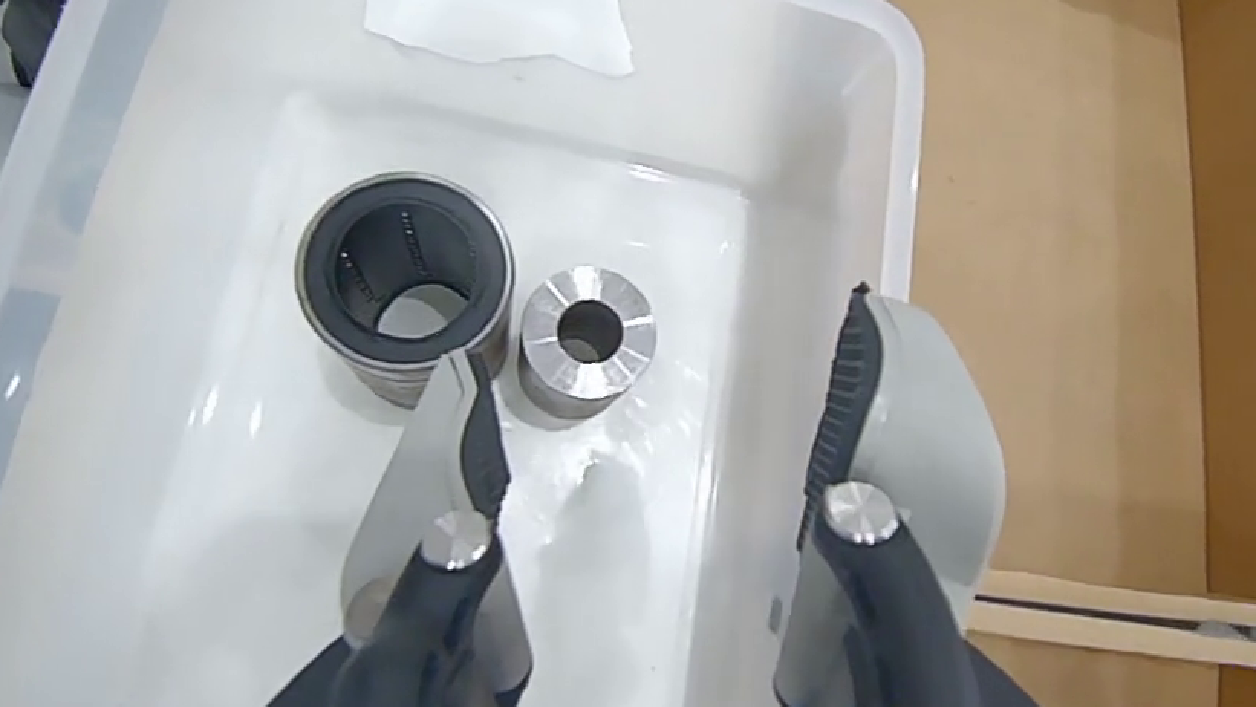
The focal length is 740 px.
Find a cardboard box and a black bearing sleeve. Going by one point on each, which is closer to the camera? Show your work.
Cardboard box: at (1057, 221), depth ≈ 31.6 cm
Black bearing sleeve: at (403, 283), depth ≈ 23.3 cm
Compare the depths: 23.3 < 31.6
Closer: black bearing sleeve
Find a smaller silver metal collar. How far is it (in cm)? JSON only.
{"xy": [586, 342], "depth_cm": 22.5}
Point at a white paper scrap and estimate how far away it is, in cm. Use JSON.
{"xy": [497, 3], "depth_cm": 20.6}
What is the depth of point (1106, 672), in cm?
27.7
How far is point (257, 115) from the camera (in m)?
0.248
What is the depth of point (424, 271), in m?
0.229
